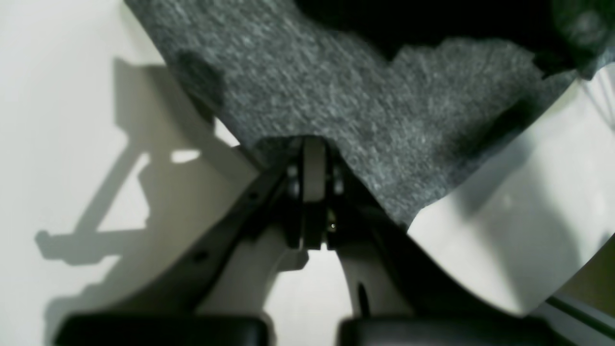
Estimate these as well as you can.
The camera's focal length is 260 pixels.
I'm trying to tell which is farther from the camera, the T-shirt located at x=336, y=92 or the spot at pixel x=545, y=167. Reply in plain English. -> From the camera's viewpoint, the farther of the T-shirt located at x=336, y=92 and the spot at pixel x=545, y=167 is the spot at pixel x=545, y=167.
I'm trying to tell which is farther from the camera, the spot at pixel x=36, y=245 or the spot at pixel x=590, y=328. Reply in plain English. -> From the camera's viewpoint, the farther of the spot at pixel x=36, y=245 and the spot at pixel x=590, y=328 is the spot at pixel x=590, y=328.
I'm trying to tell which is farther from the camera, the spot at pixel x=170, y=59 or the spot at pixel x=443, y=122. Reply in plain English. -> From the camera's viewpoint, the farther of the spot at pixel x=170, y=59 and the spot at pixel x=443, y=122 is the spot at pixel x=443, y=122.
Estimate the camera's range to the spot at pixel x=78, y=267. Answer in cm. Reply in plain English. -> From where the picture was taken, the spot at pixel x=78, y=267 is about 12.8 centimetres away.
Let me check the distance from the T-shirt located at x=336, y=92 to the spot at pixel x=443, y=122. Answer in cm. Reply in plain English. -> The segment joining the T-shirt located at x=336, y=92 and the spot at pixel x=443, y=122 has a length of 6.3 centimetres.
